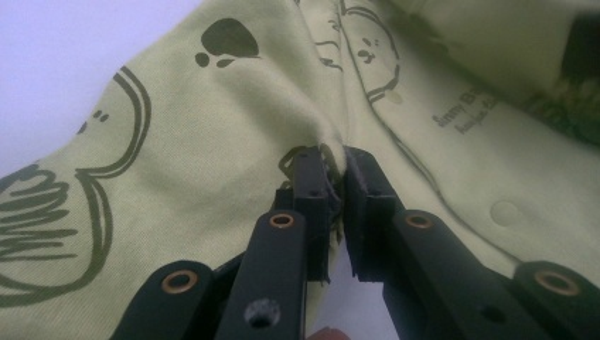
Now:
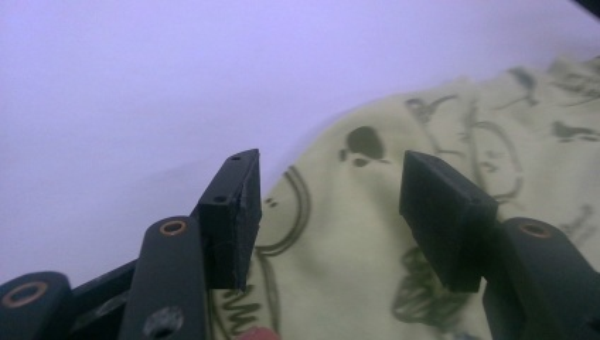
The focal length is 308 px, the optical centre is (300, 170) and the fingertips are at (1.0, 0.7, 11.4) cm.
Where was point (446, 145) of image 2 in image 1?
[321, 36]
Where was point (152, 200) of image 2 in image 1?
out of view
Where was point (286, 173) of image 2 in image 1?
[118, 77]
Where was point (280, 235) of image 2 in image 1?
[117, 153]
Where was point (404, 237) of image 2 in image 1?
[281, 140]
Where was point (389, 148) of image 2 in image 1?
[258, 41]
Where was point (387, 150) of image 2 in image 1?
[256, 44]
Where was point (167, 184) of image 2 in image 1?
out of view
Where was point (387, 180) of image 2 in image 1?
[255, 78]
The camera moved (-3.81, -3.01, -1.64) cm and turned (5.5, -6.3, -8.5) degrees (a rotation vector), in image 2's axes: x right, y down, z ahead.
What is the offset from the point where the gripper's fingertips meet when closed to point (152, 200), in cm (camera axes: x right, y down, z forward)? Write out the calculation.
Same point in image 1: out of view, so can't triangulate
Estimated depth ≈ 12.2 cm
Right of the camera = (x − centre x) × depth ÷ focal length = (152 − 300) × 12.2 ÷ 308 = -5.9 cm
Down from the camera = (y − centre y) × depth ÷ focal length = (200 − 170) × 12.2 ÷ 308 = 1.2 cm
Offset = (right, down, depth) − fingertips = (-5.9, 1.2, 12.2) − (1.0, 0.7, 11.4) = (-6.9, 0.5, 0.8) cm
Would the fingertips close on that exact spot? no
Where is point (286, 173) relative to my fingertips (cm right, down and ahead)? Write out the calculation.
Same point in image 1: (118, 77)
Lens distortion: small
With the camera's turn undone = (118, 77) rotated by (-5.5, 6.3, 8.5) degrees = (177, 91)
Parallax in x = 177 − 286 = -109 px
Pixels from centre = 177 − 300 = -123 px
Depth = (focal length × move right − pixels from centre × move ahead) ÷ parallax = (308 × (-3.81) − (-123) × (-1.64)) ÷ (-109) = (-1173.48 − 201.72) ÷ (-109) = -1375.2 ÷ (-109) = 12.6 cm
Right of the camera = (x − centre x) × depth ÷ focal length = (286 − 300) × 12.6 ÷ 308 = -0.6 cm
Down from the camera = (y − centre y) × depth ÷ focal length = (173 − 170) × 12.6 ÷ 308 = 0.1 cm
Offset = (right, down, depth) − fingertips = (-0.6, 0.1, 12.6) − (1.0, 0.7, 11.4) = (-1.6, -0.6, 1.2) cm
Would the fingertips close on that exact spot? maybe
